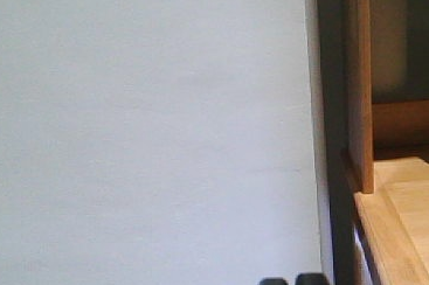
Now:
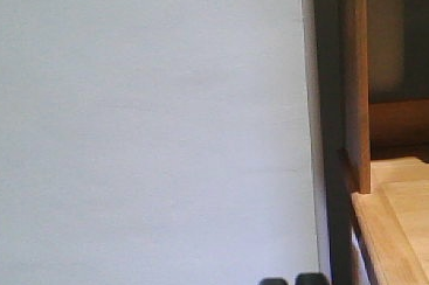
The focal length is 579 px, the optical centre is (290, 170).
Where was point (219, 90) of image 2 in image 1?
[222, 90]
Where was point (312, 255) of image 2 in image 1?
[315, 254]
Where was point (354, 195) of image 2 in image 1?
[357, 195]
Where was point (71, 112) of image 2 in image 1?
[76, 112]
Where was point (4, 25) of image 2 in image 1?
[9, 25]
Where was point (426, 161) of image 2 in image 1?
[428, 162]
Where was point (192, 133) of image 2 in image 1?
[196, 133]
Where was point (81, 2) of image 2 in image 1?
[86, 3]
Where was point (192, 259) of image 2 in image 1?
[195, 259]
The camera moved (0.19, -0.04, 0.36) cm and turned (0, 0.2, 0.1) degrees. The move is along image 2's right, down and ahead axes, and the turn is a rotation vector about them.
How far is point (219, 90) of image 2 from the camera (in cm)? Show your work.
Same point in image 1: (222, 90)
Lens distortion: small
With the camera's turn undone = (222, 90) rotated by (0, -0.2, -0.1) degrees = (220, 90)
Shift in x = 220 - 219 = 1 px, too small to triangulate
Depth by eye ≈ 78.2 cm
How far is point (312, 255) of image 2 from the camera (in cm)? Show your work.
Same point in image 1: (315, 254)
Lens distortion: small
With the camera's turn undone = (315, 254) rotated by (0, -0.2, -0.1) degrees = (313, 254)
Shift in x = 313 - 312 = 1 px, too small to triangulate
Depth by eye ≈ 86.4 cm
